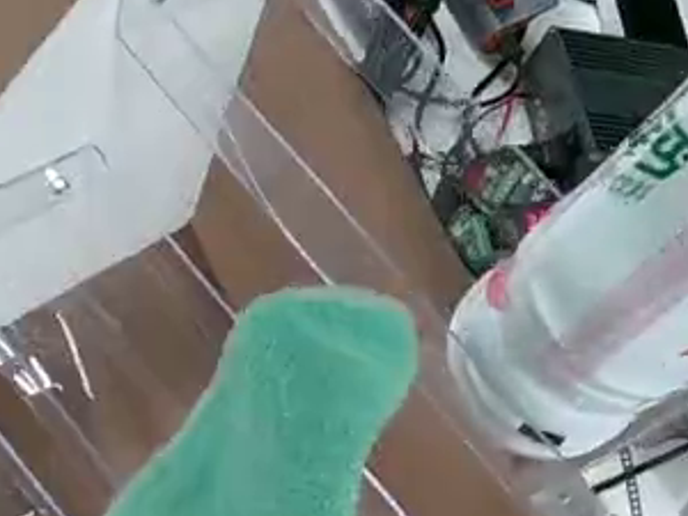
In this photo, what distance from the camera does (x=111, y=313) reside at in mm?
467

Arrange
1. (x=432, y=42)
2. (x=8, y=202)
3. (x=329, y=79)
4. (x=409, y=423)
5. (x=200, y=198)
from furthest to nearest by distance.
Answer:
(x=432, y=42), (x=329, y=79), (x=200, y=198), (x=409, y=423), (x=8, y=202)

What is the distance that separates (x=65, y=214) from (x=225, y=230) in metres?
0.13

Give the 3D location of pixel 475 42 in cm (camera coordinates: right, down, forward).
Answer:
(9.9, -15.9, 67.2)

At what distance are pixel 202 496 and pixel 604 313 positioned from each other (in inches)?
4.31

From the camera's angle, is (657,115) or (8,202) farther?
(8,202)

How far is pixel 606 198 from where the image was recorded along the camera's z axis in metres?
0.21

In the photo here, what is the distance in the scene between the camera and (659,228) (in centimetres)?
19.9

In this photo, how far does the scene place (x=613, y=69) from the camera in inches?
24.52

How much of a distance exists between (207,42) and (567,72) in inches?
12.93

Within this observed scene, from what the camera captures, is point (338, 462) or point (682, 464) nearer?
point (338, 462)

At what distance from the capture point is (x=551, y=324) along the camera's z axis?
233 millimetres

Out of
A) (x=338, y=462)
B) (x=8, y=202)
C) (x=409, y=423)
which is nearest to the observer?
(x=338, y=462)

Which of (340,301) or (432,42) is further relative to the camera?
(432,42)

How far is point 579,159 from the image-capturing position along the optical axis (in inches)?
23.35

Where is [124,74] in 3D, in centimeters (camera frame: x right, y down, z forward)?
(-8.1, -6.8, 34.0)

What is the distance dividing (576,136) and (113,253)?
1.027ft

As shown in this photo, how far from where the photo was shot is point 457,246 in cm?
56.5

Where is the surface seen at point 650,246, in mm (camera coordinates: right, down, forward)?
(70, -2, 201)

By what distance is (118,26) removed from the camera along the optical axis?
31.3 cm

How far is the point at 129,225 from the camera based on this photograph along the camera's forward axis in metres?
0.45

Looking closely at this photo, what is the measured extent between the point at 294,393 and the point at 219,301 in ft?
1.06

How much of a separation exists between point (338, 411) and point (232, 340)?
2.8cm
